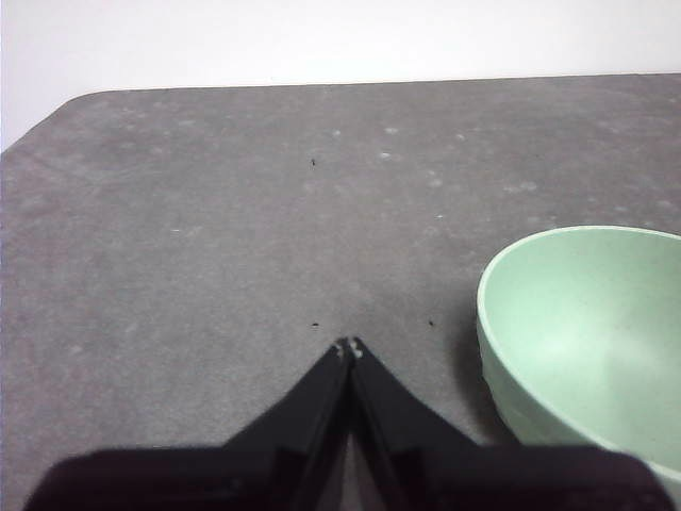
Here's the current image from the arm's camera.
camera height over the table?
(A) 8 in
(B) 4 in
(A) 8 in
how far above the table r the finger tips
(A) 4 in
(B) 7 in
(A) 4 in
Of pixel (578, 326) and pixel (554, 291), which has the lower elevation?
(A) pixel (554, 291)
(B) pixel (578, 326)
(B) pixel (578, 326)
